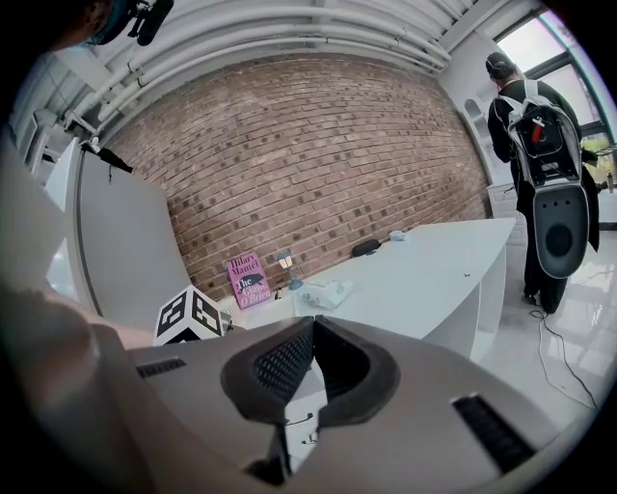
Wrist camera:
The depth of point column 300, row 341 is 8 cm.
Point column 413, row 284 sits 34 cm from the camera.
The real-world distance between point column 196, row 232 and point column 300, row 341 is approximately 86 cm.
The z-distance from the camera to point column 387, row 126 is 85 cm.
